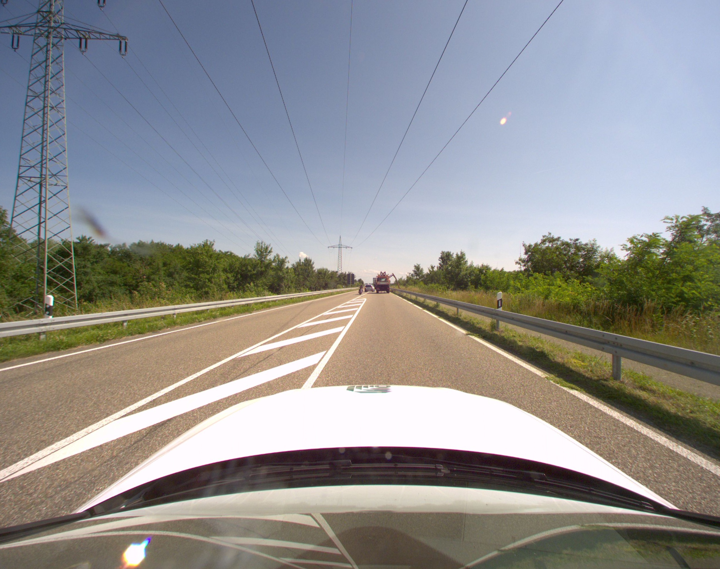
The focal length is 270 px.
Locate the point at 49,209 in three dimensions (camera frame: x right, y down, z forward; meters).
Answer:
(-29.33, -6.70, 24.99)

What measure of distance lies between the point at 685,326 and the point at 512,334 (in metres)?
4.09

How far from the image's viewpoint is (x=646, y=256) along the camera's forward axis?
1010cm

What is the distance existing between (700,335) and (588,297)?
4.77 metres

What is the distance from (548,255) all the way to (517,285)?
22.4 feet

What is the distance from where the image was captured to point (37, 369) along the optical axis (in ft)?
16.5

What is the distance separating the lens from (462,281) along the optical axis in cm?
3979

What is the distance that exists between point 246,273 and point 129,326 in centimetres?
1958

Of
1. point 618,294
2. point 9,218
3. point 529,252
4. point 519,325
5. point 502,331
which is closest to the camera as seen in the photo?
point 519,325

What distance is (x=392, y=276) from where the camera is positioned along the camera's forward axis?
5163 centimetres

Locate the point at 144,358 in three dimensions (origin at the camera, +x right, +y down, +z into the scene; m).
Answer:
(-4.69, 1.58, 5.73)

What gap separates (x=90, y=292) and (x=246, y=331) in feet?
147

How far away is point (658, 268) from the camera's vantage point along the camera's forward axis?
897 cm

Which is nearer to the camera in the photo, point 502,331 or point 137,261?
point 502,331

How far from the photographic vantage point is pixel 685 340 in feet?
19.8

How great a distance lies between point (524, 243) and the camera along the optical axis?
91.4 feet

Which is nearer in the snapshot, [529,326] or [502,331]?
[529,326]

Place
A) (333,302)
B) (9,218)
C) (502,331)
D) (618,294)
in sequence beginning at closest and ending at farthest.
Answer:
(502,331) → (618,294) → (9,218) → (333,302)

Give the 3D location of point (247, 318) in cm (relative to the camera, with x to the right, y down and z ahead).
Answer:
(-540, 162, 1235)

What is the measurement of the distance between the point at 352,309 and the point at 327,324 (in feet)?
21.9

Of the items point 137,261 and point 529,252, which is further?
point 137,261

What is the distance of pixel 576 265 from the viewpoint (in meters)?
22.8

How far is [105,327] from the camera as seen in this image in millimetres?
8039
